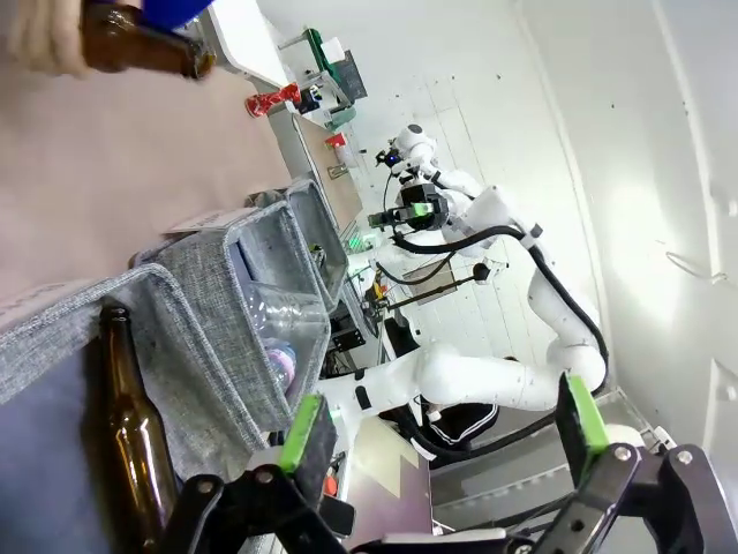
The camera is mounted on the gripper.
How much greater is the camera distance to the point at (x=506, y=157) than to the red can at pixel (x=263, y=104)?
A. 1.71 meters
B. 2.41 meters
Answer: B. 2.41 meters
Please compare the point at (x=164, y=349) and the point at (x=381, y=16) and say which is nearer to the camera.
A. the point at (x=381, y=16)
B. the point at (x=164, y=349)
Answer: B. the point at (x=164, y=349)
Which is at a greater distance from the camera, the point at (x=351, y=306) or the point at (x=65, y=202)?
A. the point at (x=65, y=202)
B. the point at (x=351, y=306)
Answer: B. the point at (x=351, y=306)
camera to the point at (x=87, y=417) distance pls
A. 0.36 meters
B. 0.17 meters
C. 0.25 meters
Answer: C. 0.25 meters
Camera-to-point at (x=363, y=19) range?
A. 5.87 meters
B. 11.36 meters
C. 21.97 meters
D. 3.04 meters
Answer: D. 3.04 meters
